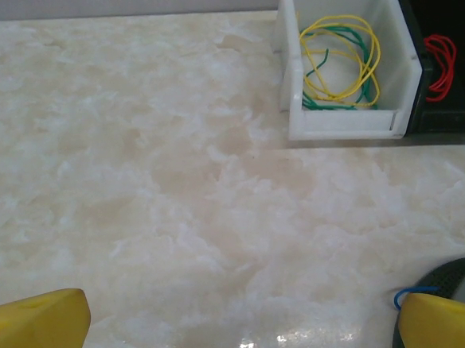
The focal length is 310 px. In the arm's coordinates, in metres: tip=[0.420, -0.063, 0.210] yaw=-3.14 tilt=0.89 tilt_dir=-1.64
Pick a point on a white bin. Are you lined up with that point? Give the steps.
White bin: pixel (399, 71)
Where the gripper would land if lowered straight down: (225, 325)
Offset right in the image ≈ 0.163 m
Offset up in the image ≈ 0.233 m
Image right, in the arm's axes = (cos(yaw), sin(yaw)) = (cos(-3.14), sin(-3.14)) = (-1.000, -0.002)
Image up, in the arm's axes = (-sin(yaw), cos(yaw)) = (0.002, -1.000)
Move = offset right * image right + offset up * image up = 0.163 * (-1.000, -0.002) + 0.233 * (0.002, -1.000) = (-0.163, -0.233) m
New position = tip + move = (0.420, -0.063) + (-0.163, -0.233) = (0.257, -0.296) m
Length of the move = sqrt((-0.163)^2 + (-0.233)^2) = 0.284 m
Lined up (within 0.02 m)? 0.284 >= 0.02, so no
